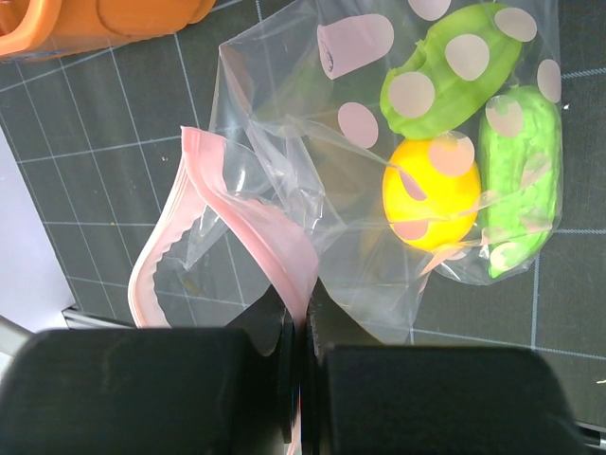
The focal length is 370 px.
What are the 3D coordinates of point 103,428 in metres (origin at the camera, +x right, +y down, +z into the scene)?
(-0.016, 0.016, 0.028)

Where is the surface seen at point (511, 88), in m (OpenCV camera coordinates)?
(0.136, -0.091, 0.241)

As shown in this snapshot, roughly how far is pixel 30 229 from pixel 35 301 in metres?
0.140

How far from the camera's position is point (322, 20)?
293 mm

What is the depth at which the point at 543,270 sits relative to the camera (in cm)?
29.1

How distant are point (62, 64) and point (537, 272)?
22.96 inches

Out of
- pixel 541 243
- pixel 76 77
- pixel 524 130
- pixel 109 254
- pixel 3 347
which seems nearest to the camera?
pixel 524 130

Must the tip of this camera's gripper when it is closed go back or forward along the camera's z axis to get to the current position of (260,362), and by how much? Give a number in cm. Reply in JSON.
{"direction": "back", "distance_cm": 10.5}

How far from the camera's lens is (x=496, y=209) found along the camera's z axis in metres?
0.253

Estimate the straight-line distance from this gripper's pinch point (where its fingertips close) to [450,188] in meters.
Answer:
0.150

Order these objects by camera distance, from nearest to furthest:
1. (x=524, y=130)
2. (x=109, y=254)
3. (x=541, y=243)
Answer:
(x=524, y=130) → (x=541, y=243) → (x=109, y=254)

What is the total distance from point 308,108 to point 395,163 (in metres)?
0.093

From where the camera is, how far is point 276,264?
11.1 centimetres

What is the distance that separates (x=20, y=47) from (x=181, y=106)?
0.177 meters

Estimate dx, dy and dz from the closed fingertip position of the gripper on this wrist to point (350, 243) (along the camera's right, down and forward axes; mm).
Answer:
(43, -4, 175)

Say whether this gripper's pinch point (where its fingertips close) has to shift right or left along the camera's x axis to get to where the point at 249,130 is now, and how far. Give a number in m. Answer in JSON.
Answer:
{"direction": "left", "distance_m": 0.048}

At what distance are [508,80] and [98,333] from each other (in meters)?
0.277

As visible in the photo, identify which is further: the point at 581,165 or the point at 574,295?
the point at 574,295

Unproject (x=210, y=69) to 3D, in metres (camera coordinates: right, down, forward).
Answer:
(-0.093, -0.157, 0.368)

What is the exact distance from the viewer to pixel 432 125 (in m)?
0.252

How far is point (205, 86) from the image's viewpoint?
379mm

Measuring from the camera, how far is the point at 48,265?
710 mm

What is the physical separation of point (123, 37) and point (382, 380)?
0.357 metres

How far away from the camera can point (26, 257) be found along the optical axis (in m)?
0.679

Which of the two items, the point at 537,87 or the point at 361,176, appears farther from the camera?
the point at 361,176

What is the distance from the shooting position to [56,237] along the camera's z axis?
0.649 m

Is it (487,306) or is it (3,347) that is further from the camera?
(3,347)
